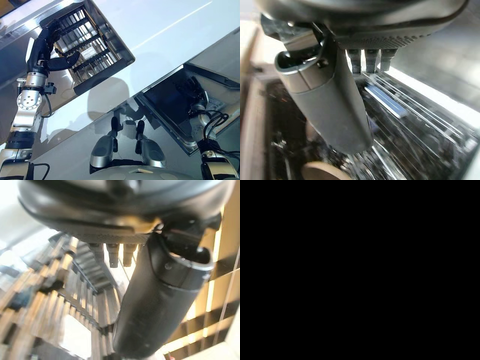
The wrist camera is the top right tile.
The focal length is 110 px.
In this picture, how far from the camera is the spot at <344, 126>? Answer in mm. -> The depth is 78 millimeters.
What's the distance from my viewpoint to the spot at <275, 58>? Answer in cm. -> 6.0 centimeters from the camera.
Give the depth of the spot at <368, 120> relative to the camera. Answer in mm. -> It's 101 millimeters away.
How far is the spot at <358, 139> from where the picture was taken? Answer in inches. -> I'd estimate 3.5 inches.
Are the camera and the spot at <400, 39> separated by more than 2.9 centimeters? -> Yes.
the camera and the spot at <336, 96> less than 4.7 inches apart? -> Yes.
